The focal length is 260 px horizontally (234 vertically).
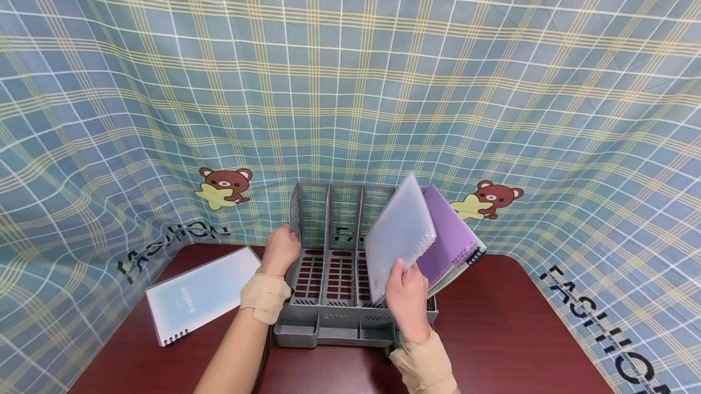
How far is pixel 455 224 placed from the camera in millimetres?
499

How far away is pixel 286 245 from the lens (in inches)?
20.00

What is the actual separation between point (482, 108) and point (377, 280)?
43.4 centimetres

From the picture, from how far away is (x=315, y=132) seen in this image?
1.690ft

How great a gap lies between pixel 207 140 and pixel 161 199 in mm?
231

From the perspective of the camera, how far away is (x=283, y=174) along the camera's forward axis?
0.607m

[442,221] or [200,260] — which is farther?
[200,260]

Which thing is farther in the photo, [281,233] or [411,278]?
[281,233]

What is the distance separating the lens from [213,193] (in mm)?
602

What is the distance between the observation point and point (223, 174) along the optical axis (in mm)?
565

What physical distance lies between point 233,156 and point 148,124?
0.532ft

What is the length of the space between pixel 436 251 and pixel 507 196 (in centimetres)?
23.8

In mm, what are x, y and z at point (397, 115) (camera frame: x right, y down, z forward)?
(89, -169, 481)

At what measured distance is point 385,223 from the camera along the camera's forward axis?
0.567 m

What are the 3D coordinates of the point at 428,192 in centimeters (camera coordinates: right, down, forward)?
(18.8, -1.0, 61.7)

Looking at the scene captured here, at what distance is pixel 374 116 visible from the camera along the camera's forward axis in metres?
0.487

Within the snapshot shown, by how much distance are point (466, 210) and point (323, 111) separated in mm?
447

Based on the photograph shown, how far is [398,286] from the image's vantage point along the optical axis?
424 millimetres

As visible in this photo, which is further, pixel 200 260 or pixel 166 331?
pixel 200 260

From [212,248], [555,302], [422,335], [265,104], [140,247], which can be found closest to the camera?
[422,335]

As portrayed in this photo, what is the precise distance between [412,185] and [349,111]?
0.194 m

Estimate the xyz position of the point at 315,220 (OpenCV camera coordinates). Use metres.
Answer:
(-0.095, 0.072, 0.723)

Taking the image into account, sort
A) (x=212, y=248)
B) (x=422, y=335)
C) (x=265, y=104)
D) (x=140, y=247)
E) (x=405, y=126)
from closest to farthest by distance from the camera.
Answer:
(x=422, y=335) < (x=265, y=104) < (x=405, y=126) < (x=140, y=247) < (x=212, y=248)
